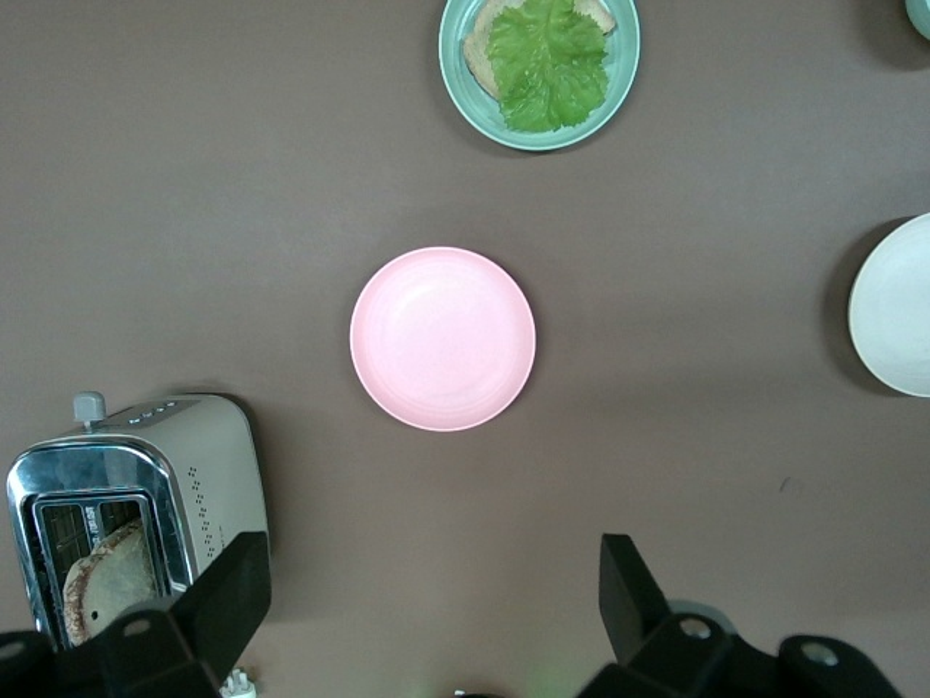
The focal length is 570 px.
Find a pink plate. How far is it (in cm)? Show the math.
Pixel: (442, 338)
Edges: (349, 339), (535, 339)
Apparent span = 535 − 349 = 186 px
True span ≈ 20.2 cm
Distance = focal length × true span / apparent span = 570 × 20.2 / 186 = 61.9 cm
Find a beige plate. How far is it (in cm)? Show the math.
Pixel: (898, 306)
Edges: (888, 234), (888, 386)
Apparent span = 386 − 234 = 152 px
True span ≈ 15.7 cm
Distance = focal length × true span / apparent span = 570 × 15.7 / 152 = 58.9 cm
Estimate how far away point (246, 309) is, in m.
0.628
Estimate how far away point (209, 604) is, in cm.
11.9
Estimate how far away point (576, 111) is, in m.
0.569
